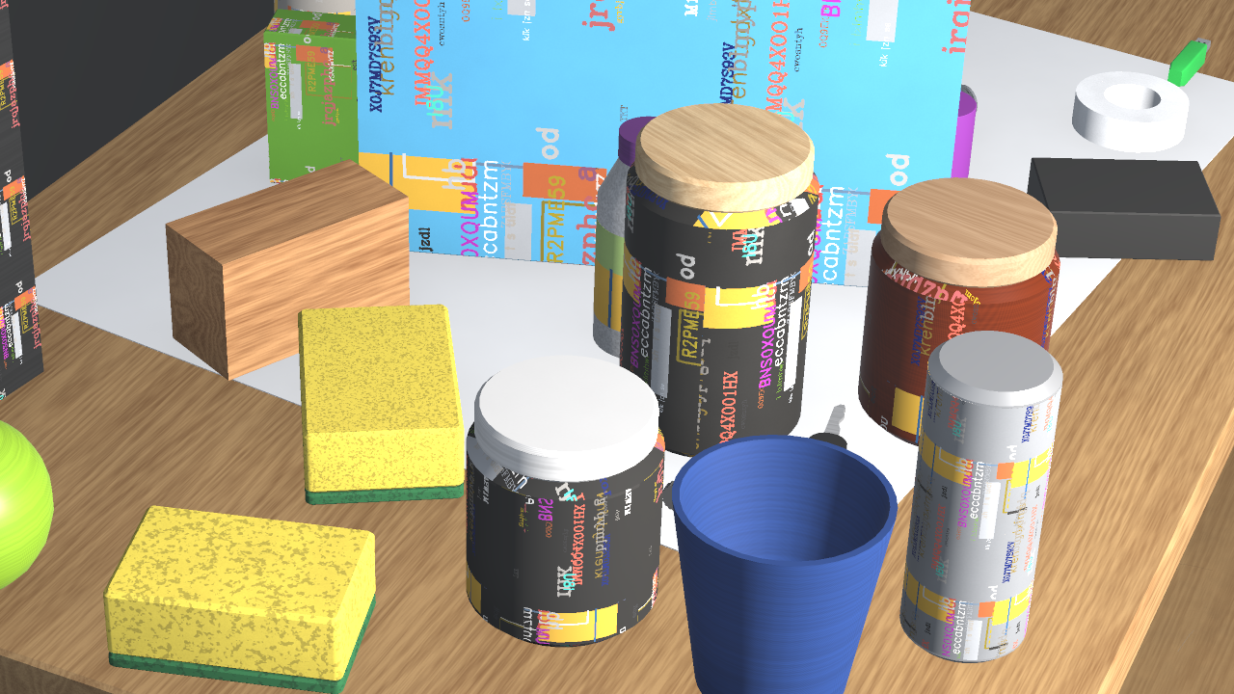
| measured distance the cup at pixel (775, 601) to the box at pixel (1127, 207) | 44.7 cm |
| the sponge at pixel (380, 405) depth value | 117.7 cm |
| camera range to the cup at pixel (775, 601) | 101.3 cm |
| the can at pixel (979, 494) camera range | 104.7 cm |
| the spot at pixel (755, 627) observed depth | 102.5 cm |
| camera proximity the box at pixel (1127, 207) vs the spot at pixel (392, 452) | the spot at pixel (392, 452) |
